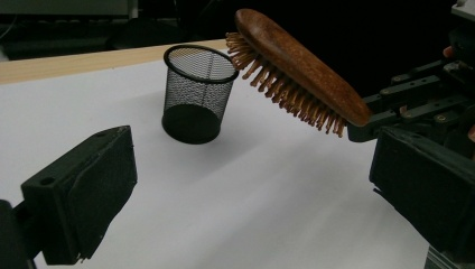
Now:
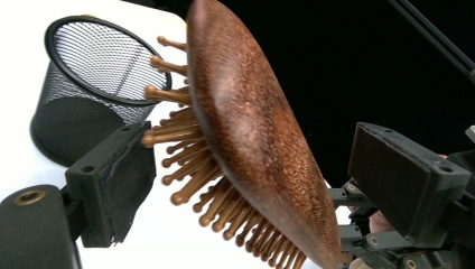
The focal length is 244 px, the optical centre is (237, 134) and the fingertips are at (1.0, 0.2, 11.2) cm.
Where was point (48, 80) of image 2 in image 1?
[167, 83]
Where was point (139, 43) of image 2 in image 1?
[213, 52]
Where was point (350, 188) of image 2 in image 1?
[384, 92]
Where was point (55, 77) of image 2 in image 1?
[171, 78]
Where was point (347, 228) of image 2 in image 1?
[384, 112]
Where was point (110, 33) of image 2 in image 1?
[194, 48]
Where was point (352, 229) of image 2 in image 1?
[388, 112]
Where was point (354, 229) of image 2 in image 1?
[390, 112]
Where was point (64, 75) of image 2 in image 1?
[175, 73]
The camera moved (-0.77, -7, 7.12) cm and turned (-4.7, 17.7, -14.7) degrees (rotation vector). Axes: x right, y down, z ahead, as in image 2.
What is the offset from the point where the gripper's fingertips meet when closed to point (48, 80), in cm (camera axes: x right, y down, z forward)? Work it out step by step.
Same point in image 1: (167, 83)
Lens distortion: small
With the camera's turn undone = (167, 83) rotated by (4.7, -17.7, 14.7) degrees = (94, 23)
Shift in y = 23 - 80 = -57 px
Pixels from centre = 23 - 134 = -111 px
Depth = (focal length * move down - pixels from centre * move ahead) / shift = (244 * (-7) - (-111) * 7.12) / (-57) = (-1708 - (-790.32)) / (-57) = -917.68 / (-57) = 16.1 cm
Right of the camera = (x - centre x) * depth / focal length = (48 - 237) * 16.1 / 244 = -12.5 cm
Down from the camera = (y - centre y) * depth / focal length = (80 - 134) * 16.1 / 244 = -3.6 cm
From the fingertips = (right, down, depth) - fingertips = (-12.5, -3.6, 16.1) - (1.0, 0.2, 11.2) = (-13.5, -3.8, 4.9) cm
If I closed now, would that point be between the fingertips? no
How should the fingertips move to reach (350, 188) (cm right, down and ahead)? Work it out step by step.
Same point in image 1: (384, 92)
Lens distortion: small
With the camera's turn undone = (384, 92) rotated by (4.7, -17.7, 14.7) degrees = (304, 103)
Shift in y = 103 - 188 = -85 px
Pixels from centre = 103 - 134 = -31 px
Depth = (focal length * move down - pixels from centre * move ahead) / shift = (244 * (-7) - (-31) * 7.12) / (-85) = (-1708 - (-220.72)) / (-85) = -1487.28 / (-85) = 17.5 cm
Right of the camera = (x - centre x) * depth / focal length = (350 - 237) * 17.5 / 244 = 8.1 cm
Down from the camera = (y - centre y) * depth / focal length = (188 - 134) * 17.5 / 244 = 3.9 cm
From the fingertips = (right, down, depth) - fingertips = (8.1, 3.9, 17.5) - (1.0, 0.2, 11.2) = (7.1, 3.7, 6.3) cm
If I closed now, would that point be between the fingertips? no
